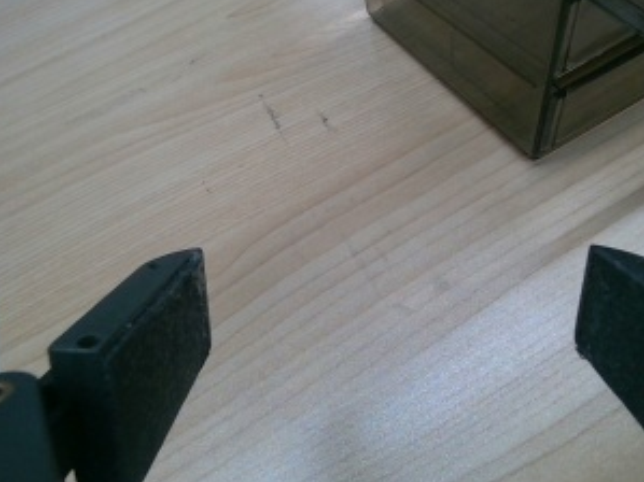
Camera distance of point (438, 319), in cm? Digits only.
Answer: 15.9
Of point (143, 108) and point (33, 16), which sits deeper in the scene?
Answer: point (33, 16)
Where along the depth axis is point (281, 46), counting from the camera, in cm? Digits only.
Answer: 25.9
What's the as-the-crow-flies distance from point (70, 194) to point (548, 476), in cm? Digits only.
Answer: 23.4
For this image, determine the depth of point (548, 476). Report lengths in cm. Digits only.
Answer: 12.8
